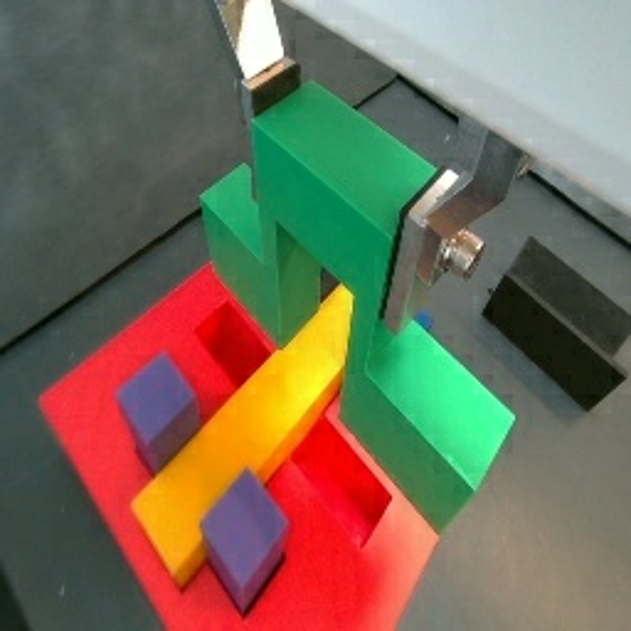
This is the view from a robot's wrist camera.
Question: Based on this photo, what's the distance between the surface at (375, 235) and the surface at (390, 432)? Answer in mm. Tell me briefly.
Answer: That's roughly 72 millimeters.

Question: What's nearer the camera in this picture, the surface at (375, 235) or the surface at (299, 119)? Tell me briefly.
Answer: Closer: the surface at (375, 235)

Question: Is the surface at (504, 297) farther from the camera than the surface at (390, 432), or is it the other way around? Tell me briefly.
Answer: It would be the surface at (504, 297).

